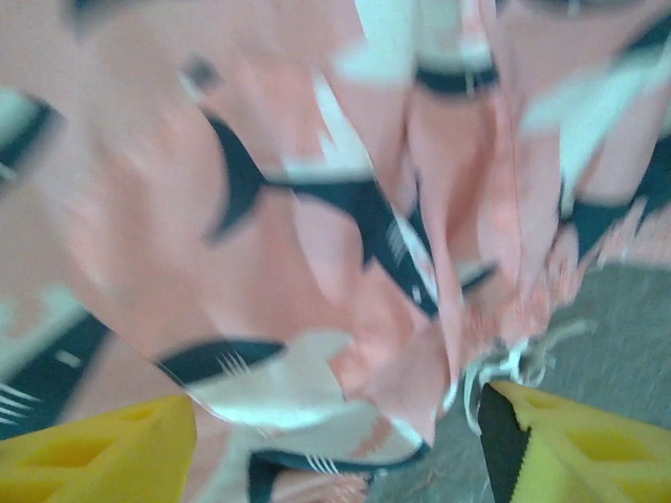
Input: How far away from the viewer does the pink cloth at 315,210 sit?
A: 17.6 cm
B: 9.1 cm
C: 4.7 cm
Output: A
Input: Out of the spot at pixel 253,436 and the spot at pixel 77,227, which is closer in?
A: the spot at pixel 253,436
B: the spot at pixel 77,227
Output: B
Input: Let me check the distance from the pink cloth at 315,210 to the spot at pixel 160,111.
A: 7.0 cm
B: 16.1 cm
C: 4.6 cm
D: 10.6 cm
Output: A
Input: As seen in the photo, which lies farther from the camera: the spot at pixel 579,440 or the spot at pixel 202,238?
A: the spot at pixel 579,440
B: the spot at pixel 202,238
Output: B
Input: Estimate the camera's range to the spot at pixel 84,409.
A: 16.3 cm
B: 7.8 cm
C: 1.8 cm
D: 3.8 cm
Output: A
Input: distance from camera to the spot at pixel 160,111?
A: 14.8 cm
B: 7.8 cm
C: 28.1 cm
D: 53.3 cm
Output: A
Input: how far away is the spot at pixel 29,119 from the camera in this shot
A: 13.5 cm
B: 7.5 cm
Output: A
